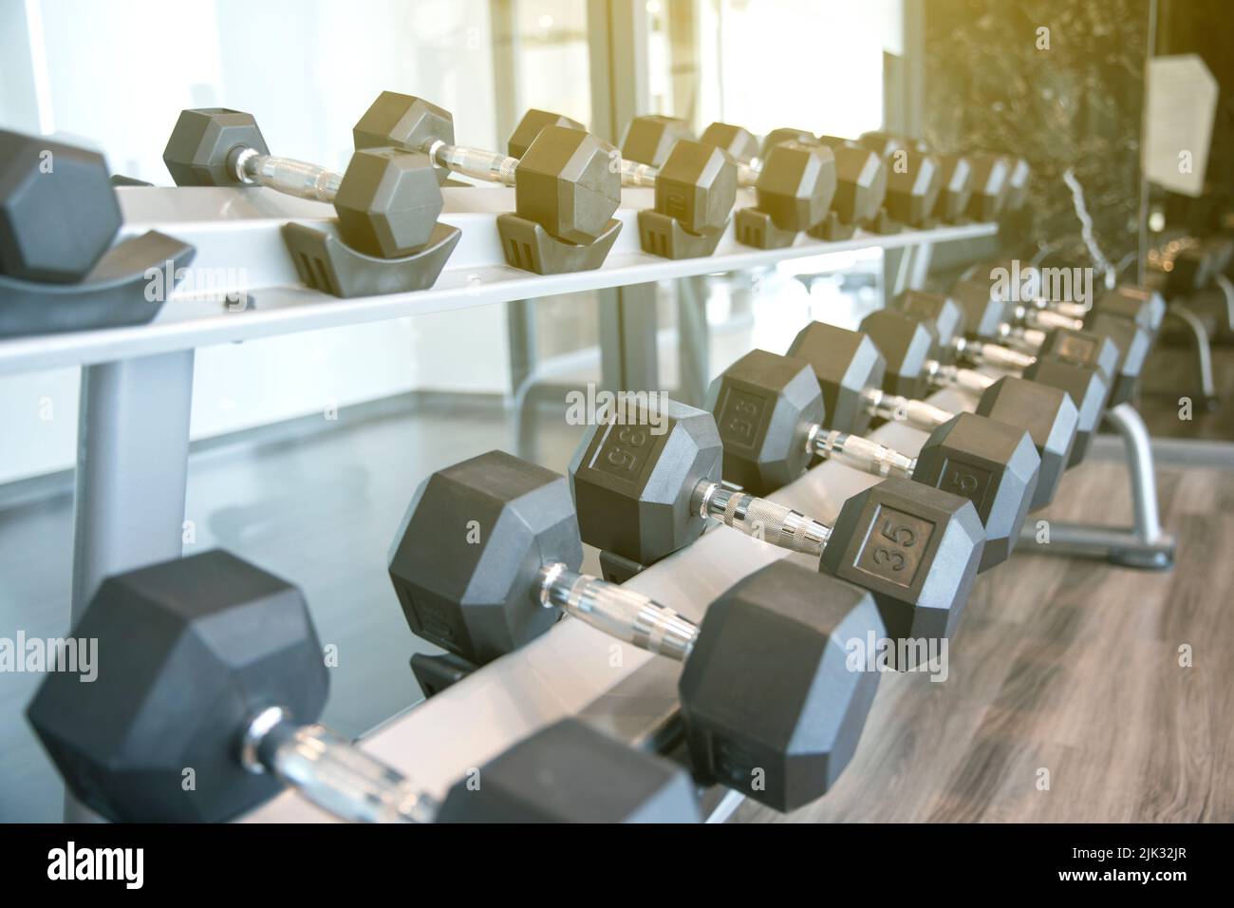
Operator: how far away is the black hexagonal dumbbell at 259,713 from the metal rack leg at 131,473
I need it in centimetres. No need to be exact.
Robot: They're about 21 cm apart.
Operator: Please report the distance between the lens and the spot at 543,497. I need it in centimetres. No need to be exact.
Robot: Estimated at 107 cm.
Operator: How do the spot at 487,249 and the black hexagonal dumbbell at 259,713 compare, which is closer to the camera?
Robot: The black hexagonal dumbbell at 259,713, it seems.
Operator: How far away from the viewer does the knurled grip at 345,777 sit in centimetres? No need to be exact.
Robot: 85 cm, roughly.
